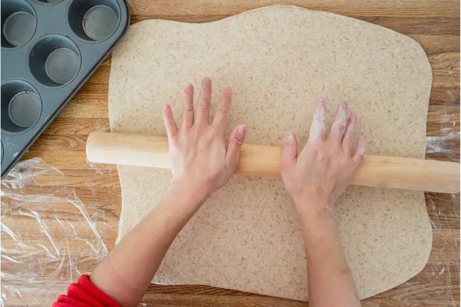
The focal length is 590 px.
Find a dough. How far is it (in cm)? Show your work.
Position in the image: (272, 107)
Edges: (123, 42), (431, 236)
Apparent span = sqrt((431 - 123)^2 + (236 - 42)^2) = 364 px
True span ≈ 49.9 cm
Depth = focal length * true span / apparent span = 590 * 49.9 / 364 = 80.9 cm
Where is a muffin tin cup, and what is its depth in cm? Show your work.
Position in the image: (55, 60)
Edges: (37, 80), (72, 41)
Apparent span = sqrt((72 - 37)^2 + (80 - 41)^2) = 52 px
True span ≈ 7.4 cm
Depth = focal length * true span / apparent span = 590 * 7.4 / 52 = 84.0 cm
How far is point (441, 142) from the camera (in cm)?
81.3
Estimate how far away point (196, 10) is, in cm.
85.0
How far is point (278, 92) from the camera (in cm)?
81.8
